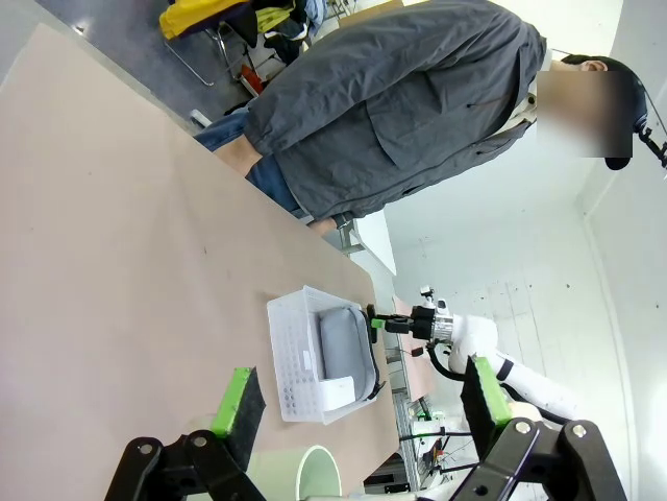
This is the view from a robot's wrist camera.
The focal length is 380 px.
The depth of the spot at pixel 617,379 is 2682mm.
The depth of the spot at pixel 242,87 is 2685mm.
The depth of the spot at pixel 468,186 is 3260mm.
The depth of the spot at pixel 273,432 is 515mm.
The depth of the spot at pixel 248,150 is 644mm.
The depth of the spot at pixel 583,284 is 3146mm.
